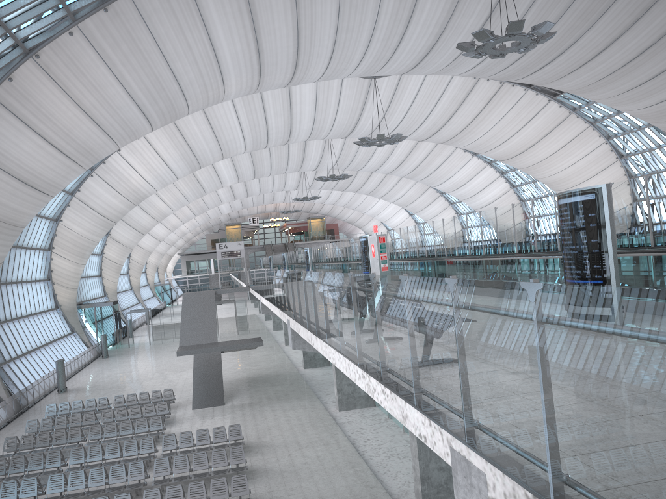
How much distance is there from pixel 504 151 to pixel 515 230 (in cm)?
4027

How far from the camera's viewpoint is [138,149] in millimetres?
41794

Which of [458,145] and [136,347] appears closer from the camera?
[136,347]

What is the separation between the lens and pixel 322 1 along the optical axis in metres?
26.0

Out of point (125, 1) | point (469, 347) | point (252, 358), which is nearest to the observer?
point (469, 347)

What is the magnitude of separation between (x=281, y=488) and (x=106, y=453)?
6415 mm

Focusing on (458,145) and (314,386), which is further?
(458,145)

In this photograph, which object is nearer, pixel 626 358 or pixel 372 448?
pixel 626 358

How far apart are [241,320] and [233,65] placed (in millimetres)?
28528

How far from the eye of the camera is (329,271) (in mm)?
33445

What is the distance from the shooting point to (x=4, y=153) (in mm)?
24822

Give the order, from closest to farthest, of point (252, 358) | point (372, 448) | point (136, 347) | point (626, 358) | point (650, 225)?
1. point (626, 358)
2. point (650, 225)
3. point (372, 448)
4. point (252, 358)
5. point (136, 347)

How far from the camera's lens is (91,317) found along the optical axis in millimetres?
49515

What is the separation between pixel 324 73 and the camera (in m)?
32.7

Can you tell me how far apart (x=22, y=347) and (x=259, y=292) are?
19964 mm

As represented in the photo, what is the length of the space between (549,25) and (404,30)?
874 centimetres

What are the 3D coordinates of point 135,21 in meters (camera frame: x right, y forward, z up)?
(-8.03, 23.48, 9.31)

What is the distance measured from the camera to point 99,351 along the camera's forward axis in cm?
4658

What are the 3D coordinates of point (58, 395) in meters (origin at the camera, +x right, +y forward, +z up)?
(-15.15, 31.79, -8.05)

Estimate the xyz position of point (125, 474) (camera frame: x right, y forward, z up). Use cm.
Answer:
(-589, 1635, -639)

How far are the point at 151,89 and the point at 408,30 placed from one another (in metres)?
13.0

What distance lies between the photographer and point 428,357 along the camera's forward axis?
4196 millimetres

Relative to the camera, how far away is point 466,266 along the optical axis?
14754 mm
